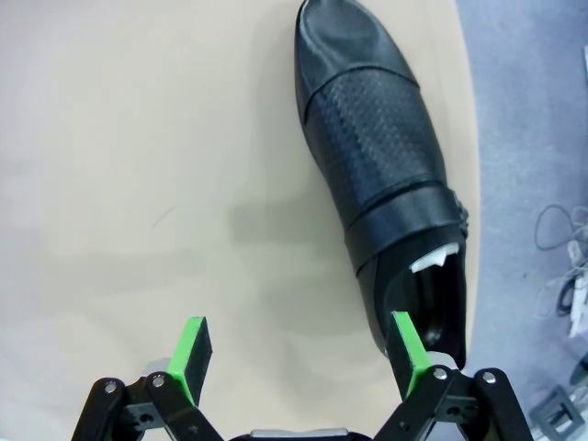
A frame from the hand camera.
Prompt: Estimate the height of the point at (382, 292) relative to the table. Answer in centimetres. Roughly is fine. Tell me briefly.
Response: Measured up from the table, the point at (382, 292) is at 9cm.

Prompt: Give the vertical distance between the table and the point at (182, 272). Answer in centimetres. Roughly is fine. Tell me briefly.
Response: Relative to the table, the height of the point at (182, 272) is 0cm.

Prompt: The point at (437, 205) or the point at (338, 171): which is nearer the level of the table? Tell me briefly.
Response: Of the point at (437, 205) and the point at (338, 171), the point at (338, 171) is lower.

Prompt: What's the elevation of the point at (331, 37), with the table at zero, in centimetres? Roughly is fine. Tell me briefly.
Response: The point at (331, 37) is 3cm above the table.

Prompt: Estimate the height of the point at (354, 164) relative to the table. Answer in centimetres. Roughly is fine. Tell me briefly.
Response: The point at (354, 164) is 6cm above the table.

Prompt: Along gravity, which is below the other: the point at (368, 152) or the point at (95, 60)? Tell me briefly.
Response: The one that's lower is the point at (95, 60).

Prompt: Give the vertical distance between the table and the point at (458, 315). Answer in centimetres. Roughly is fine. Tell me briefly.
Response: Measured up from the table, the point at (458, 315) is at 8cm.

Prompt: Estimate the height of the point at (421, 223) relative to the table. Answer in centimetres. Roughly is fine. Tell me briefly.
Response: The point at (421, 223) is 9cm above the table.

